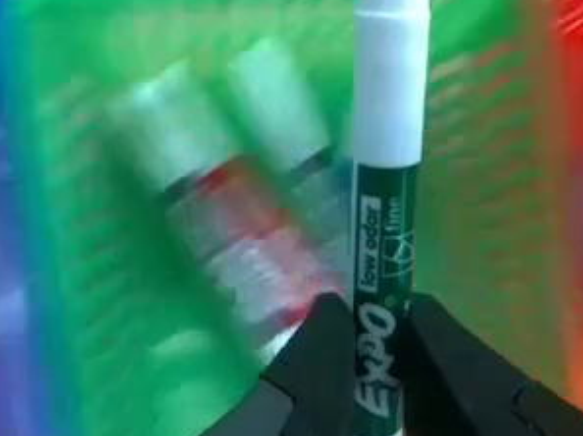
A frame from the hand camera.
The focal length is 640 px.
[request] Can u tell how long the white cap at (275, 101) is
[reply] approx. 31 millimeters
[request] Nearer to camera: the green basket, or the green marker at (393, 0)?
[reply] the green marker
[request] Quick check: how far is the white cap at (275, 101) from the green marker at (393, 0)?
[reply] approx. 90 millimeters
